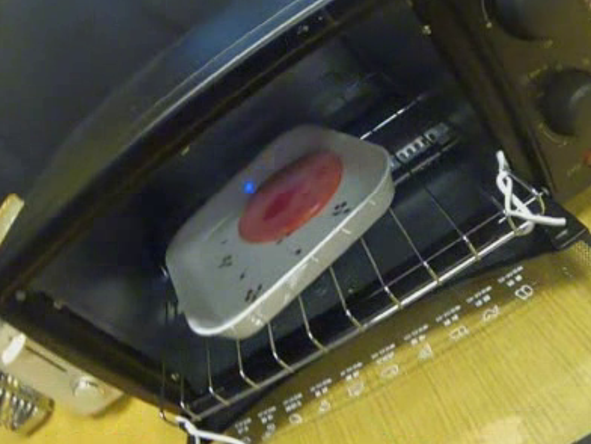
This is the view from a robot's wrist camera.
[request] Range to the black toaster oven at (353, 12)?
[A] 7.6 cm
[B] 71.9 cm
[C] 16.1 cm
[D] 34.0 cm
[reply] C
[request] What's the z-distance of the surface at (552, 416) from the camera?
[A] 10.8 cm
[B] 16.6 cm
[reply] B
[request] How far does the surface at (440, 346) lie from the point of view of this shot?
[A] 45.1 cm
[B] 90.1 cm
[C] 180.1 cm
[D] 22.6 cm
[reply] D
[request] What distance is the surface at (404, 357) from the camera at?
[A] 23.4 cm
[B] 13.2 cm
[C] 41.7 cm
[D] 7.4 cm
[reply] A
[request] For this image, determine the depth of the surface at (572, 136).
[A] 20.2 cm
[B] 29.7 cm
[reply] A
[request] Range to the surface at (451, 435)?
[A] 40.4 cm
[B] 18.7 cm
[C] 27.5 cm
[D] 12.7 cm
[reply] B
